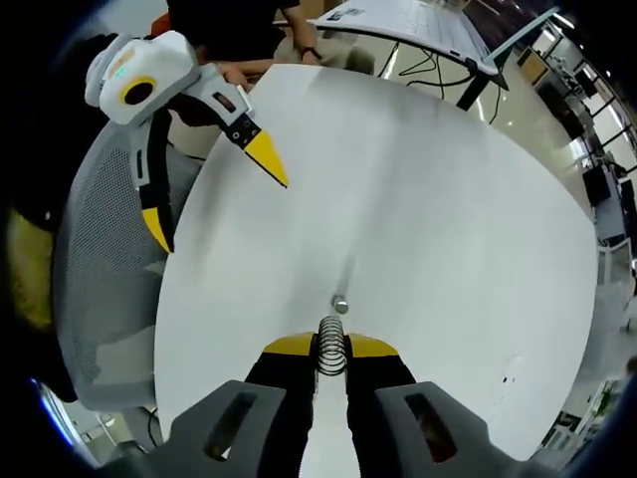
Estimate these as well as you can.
Checking: how far is point (320, 403) from point (347, 252) (metres)? Just the number.

0.198

Does the camera see point (268, 314) from a shorter distance than point (472, 116)? True or false?

true

Point (295, 159) — depth (metres)? Just the number.

0.268

